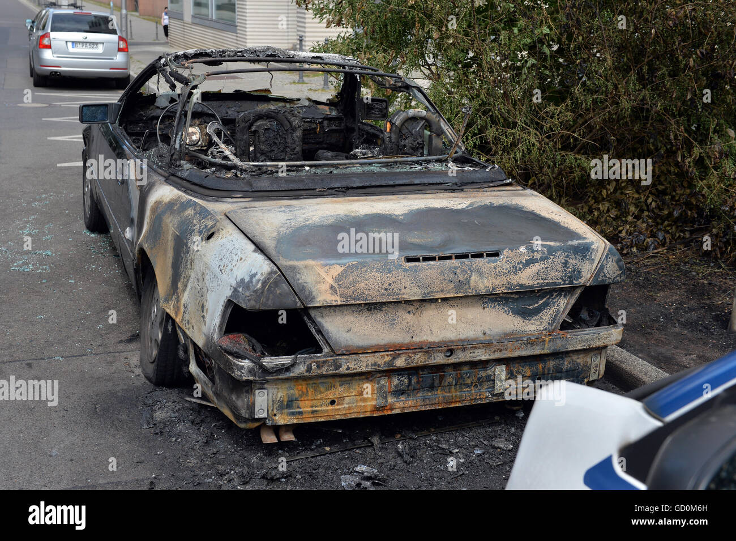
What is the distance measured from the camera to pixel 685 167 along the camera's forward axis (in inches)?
242

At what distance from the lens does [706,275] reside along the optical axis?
6.10m

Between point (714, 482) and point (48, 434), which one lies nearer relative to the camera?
point (714, 482)

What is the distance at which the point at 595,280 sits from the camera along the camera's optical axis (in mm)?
3645

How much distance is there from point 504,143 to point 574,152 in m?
0.62

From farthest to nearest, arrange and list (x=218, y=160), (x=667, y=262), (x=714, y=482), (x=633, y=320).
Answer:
1. (x=667, y=262)
2. (x=633, y=320)
3. (x=218, y=160)
4. (x=714, y=482)

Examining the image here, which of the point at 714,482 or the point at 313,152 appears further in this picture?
the point at 313,152

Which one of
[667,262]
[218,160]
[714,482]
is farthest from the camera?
[667,262]

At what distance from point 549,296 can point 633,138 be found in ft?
11.4

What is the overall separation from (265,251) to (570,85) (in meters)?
4.32

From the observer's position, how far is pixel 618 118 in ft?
21.1

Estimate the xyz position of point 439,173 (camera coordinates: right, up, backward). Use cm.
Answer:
(42, 57, -448)

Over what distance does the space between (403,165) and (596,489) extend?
3.06 m

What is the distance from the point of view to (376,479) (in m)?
3.47

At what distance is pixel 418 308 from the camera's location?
3.40 metres

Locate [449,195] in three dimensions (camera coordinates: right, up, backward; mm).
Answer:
(452, 413, -4215)

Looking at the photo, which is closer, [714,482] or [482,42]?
[714,482]

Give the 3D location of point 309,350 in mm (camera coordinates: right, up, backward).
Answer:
(-254, -348, -3305)

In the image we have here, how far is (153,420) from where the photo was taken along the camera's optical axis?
3943mm

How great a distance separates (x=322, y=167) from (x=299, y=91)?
40.6 ft

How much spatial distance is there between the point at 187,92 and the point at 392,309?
211cm

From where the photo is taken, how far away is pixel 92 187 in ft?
22.5

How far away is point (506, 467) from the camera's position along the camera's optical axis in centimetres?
364
